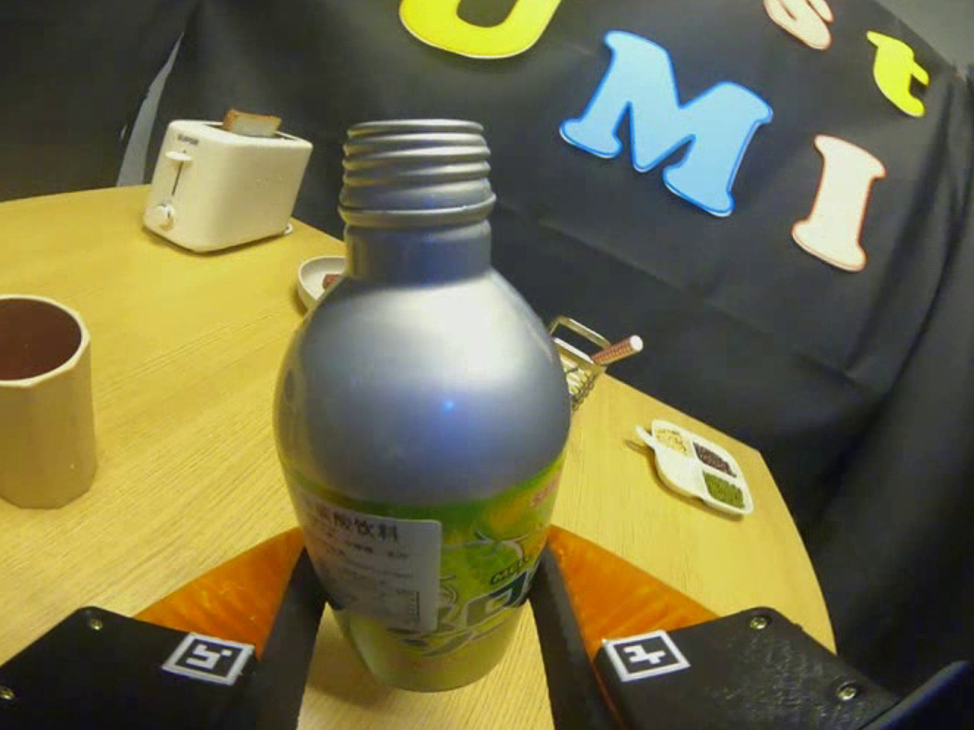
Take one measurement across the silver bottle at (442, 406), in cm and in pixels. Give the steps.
True size ≈ 5.7 cm
Opposite edges: (284, 362), (569, 443)
Apparent size = sqrt((569 - 284)^2 + (443 - 362)^2) = 296 px
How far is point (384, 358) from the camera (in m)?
0.08
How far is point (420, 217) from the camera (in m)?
0.08
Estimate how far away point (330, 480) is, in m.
0.08
